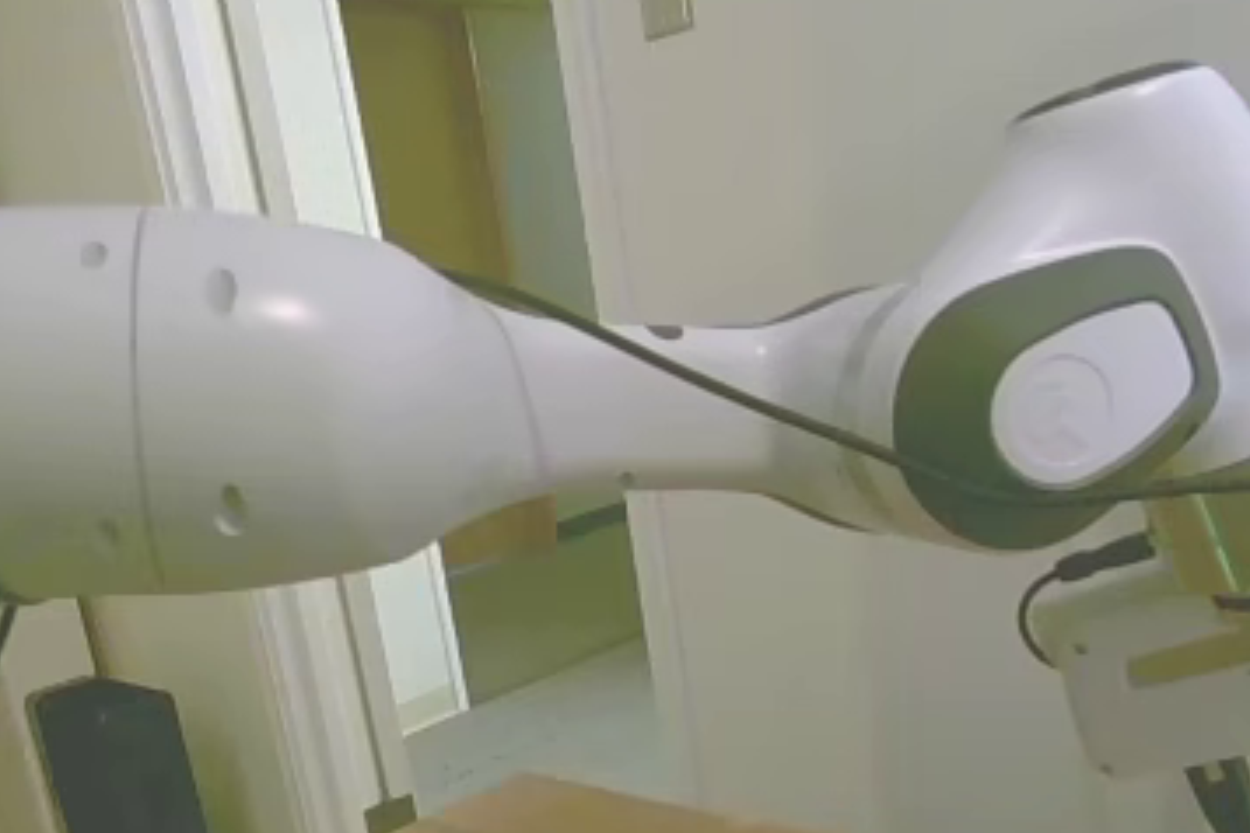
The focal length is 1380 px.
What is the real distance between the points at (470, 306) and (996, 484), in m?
0.175
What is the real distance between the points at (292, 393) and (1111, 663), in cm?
33.0
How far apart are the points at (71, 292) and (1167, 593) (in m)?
0.380
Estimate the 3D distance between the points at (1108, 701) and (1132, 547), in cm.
6.4
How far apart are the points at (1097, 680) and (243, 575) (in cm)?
32.7
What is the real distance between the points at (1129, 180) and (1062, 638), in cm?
18.4
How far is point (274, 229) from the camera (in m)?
0.370
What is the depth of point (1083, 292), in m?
0.414
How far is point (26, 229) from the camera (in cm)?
35.3
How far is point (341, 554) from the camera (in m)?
0.386
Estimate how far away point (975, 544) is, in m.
0.438
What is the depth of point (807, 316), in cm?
52.3
